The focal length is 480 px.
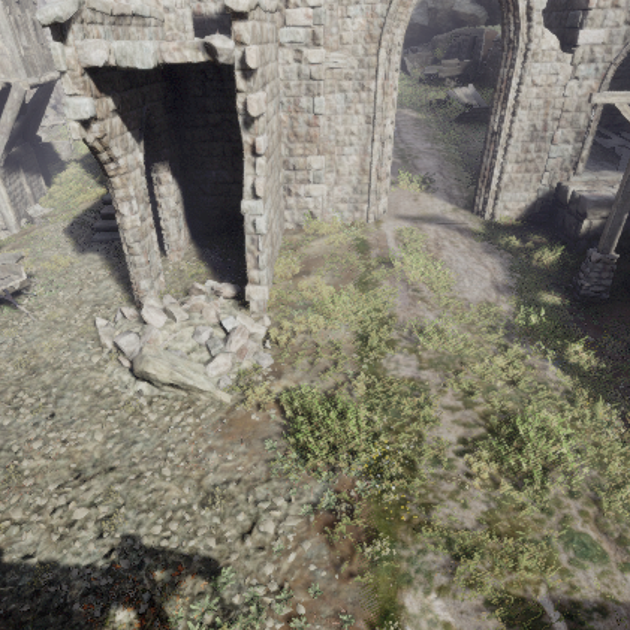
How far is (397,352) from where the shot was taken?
11146 millimetres

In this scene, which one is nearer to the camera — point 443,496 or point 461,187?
point 443,496

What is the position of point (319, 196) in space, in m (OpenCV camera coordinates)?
(0.10, -3.81, 16.39)

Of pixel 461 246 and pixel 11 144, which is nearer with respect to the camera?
pixel 461 246

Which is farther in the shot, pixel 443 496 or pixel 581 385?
pixel 581 385

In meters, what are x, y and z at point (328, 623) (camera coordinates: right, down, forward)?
(0.19, 4.33, 6.30)

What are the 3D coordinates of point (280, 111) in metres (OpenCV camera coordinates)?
(-1.09, -6.07, 15.24)

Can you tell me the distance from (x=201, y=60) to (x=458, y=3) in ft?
132

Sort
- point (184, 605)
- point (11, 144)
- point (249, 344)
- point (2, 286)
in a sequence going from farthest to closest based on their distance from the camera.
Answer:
point (11, 144) → point (2, 286) → point (249, 344) → point (184, 605)

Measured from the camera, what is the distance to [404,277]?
13826mm

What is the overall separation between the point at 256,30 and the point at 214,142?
5323 mm

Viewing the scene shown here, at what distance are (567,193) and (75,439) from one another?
50.2ft

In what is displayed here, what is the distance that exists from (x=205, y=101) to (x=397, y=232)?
7.18 meters

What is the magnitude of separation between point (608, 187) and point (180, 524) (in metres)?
15.5

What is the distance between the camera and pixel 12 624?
6224 mm

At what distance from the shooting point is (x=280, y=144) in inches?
606

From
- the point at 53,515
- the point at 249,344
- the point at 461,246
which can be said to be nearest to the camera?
the point at 53,515

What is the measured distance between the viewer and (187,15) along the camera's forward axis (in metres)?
14.3

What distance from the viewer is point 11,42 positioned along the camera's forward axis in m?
16.9

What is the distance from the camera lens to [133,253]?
40.1 feet

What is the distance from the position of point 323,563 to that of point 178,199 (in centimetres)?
1206

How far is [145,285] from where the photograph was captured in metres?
12.7

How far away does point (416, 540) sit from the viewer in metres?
7.29
